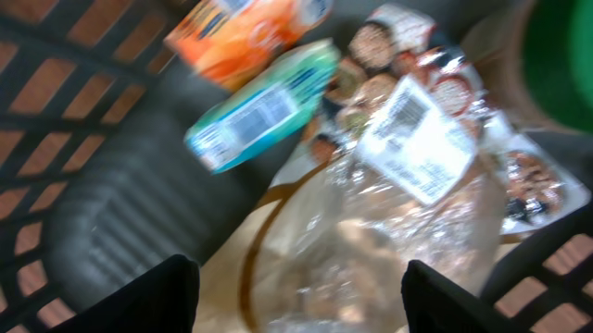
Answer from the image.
- Give the horizontal direction the lid has to move in to be centred in the image.
- Left
- Reply with right or left: which side of the lid is the packet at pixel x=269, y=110 on in the image?
- Left
- If someone slid the packet over to the lid, would it travel up or down in the frame?
- Up
